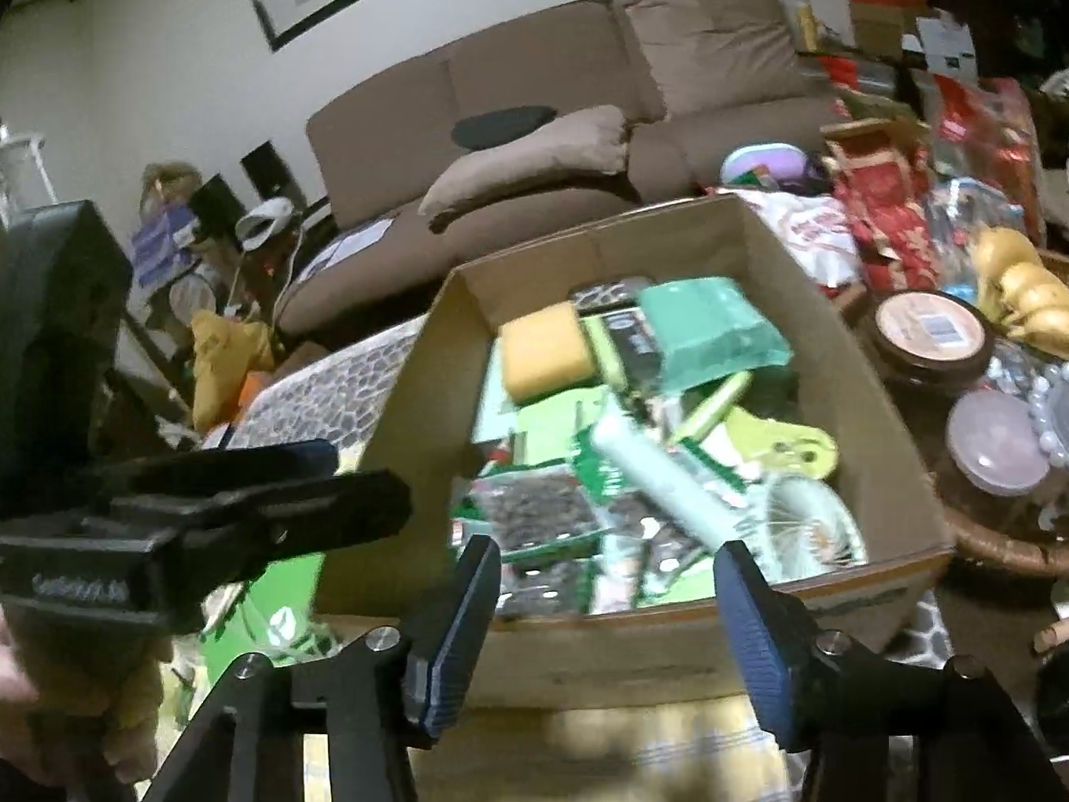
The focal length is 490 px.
Given the cardboard box at (659, 655) and the yellow sponge, return the one farther from the camera.
1: the yellow sponge 2: the cardboard box
Answer: 1
need width of the yellow sponge
1: 0.073 m 2: 0.042 m
Answer: 1
